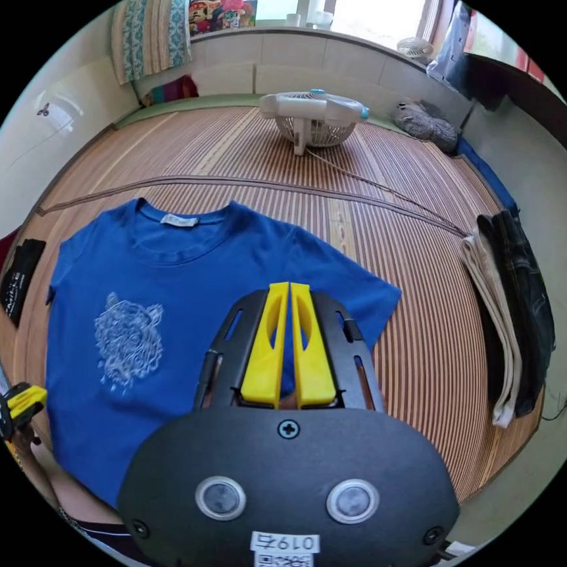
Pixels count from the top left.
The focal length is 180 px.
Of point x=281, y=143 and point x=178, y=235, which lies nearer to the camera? point x=178, y=235
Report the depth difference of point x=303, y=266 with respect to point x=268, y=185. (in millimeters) I'd say -125 mm.
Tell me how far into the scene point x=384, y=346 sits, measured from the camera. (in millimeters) Roughly 308 mm.
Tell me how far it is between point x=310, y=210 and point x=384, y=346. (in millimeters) It comes to 357 mm.
